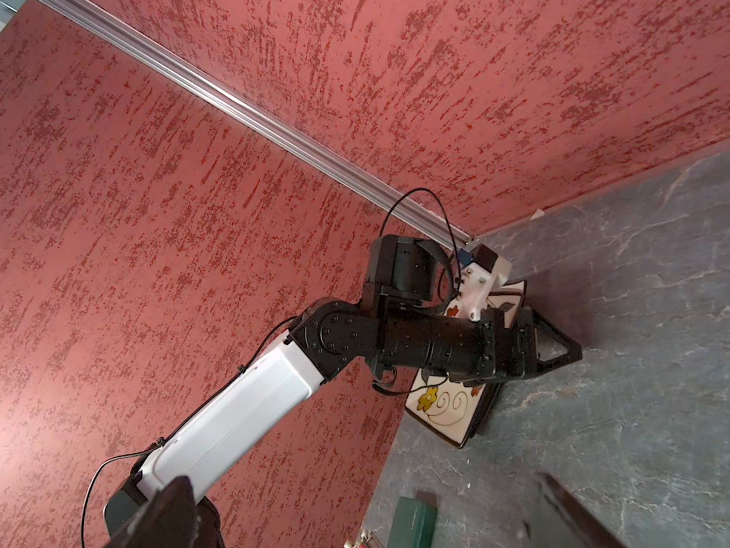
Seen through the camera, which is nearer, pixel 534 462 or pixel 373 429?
pixel 534 462

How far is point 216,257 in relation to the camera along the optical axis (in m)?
0.728

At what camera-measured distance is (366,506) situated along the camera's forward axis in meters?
0.758

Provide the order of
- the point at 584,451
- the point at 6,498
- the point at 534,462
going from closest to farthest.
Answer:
1. the point at 584,451
2. the point at 534,462
3. the point at 6,498

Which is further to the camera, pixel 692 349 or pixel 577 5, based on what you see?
pixel 577 5

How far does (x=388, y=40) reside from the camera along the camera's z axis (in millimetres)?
479

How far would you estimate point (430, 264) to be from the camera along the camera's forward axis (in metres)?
0.409

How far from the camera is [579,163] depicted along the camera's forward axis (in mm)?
534

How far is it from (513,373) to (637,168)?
30.5cm

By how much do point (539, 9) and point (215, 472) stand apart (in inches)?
19.74

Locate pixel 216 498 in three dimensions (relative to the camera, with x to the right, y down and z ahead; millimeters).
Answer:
(-263, 372, 677)

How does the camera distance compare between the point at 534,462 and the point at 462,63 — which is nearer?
the point at 534,462

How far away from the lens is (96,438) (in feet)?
2.087

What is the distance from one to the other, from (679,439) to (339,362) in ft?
0.925

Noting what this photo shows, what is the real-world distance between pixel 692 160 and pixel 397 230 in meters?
0.509

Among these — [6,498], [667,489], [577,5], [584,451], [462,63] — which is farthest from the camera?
[6,498]

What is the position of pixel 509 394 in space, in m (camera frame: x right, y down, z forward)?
(0.187, 0.147, 0.508)

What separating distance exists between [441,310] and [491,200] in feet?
1.114

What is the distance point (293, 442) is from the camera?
2.385 feet

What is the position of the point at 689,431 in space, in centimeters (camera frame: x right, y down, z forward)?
(25.3, 11.5, 30.9)

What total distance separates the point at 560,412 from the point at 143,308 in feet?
2.173

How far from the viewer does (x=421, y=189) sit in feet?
2.368

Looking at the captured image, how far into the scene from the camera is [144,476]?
0.337 metres
